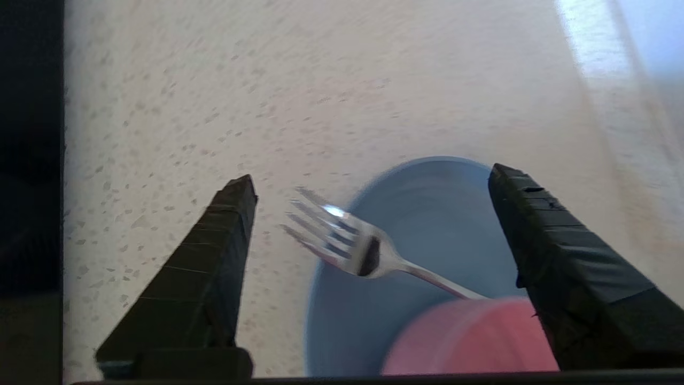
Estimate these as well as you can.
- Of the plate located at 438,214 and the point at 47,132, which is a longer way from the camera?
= plate located at 438,214
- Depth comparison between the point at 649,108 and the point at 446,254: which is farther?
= point at 649,108
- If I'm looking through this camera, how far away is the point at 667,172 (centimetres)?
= 31.0
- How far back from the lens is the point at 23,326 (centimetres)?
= 12.8
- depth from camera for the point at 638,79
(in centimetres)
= 32.0
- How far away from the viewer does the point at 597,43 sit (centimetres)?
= 34.1
